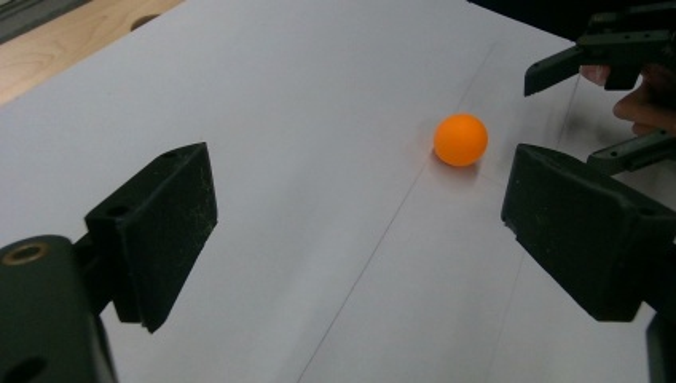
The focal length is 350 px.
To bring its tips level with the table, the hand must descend 13 cm.
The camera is 21 cm above the table.
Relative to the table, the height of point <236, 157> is 0 cm.
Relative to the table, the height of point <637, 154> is 8 cm.
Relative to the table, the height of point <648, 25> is 10 cm.
